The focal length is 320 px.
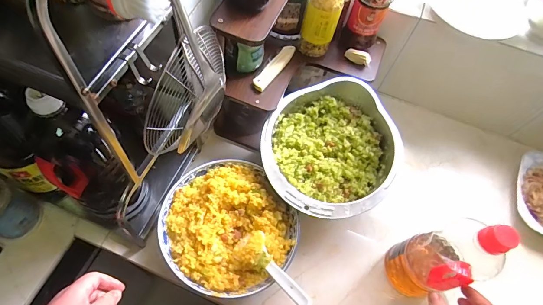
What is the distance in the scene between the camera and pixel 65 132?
0.37 meters

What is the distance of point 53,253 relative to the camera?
0.52 meters

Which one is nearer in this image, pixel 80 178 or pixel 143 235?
pixel 80 178

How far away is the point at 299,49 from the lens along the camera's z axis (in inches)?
24.74

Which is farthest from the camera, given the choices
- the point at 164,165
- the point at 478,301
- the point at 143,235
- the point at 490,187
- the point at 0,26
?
the point at 490,187

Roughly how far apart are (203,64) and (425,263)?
42.6cm

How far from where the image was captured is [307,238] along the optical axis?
0.60 m

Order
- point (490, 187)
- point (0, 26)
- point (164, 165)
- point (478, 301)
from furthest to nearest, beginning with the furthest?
point (490, 187) > point (164, 165) > point (478, 301) > point (0, 26)

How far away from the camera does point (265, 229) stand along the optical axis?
0.53 m

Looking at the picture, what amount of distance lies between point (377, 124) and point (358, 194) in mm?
138

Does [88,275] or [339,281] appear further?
[339,281]

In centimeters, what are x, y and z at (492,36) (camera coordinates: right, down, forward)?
(38.0, -19.9, 59.1)

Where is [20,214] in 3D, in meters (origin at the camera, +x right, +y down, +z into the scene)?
(-0.407, 0.101, 0.497)

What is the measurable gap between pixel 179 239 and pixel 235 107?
11.43 inches

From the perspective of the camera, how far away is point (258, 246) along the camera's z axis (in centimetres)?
49.8

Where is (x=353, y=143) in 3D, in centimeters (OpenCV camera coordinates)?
(15.2, -1.6, 61.3)

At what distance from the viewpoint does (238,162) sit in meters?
0.59

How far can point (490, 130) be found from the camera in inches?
30.31

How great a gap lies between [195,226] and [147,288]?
78.7cm

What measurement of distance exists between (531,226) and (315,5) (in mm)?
573

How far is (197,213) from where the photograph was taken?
1.709 ft

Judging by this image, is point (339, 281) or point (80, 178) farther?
point (339, 281)

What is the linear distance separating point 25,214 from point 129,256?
183mm
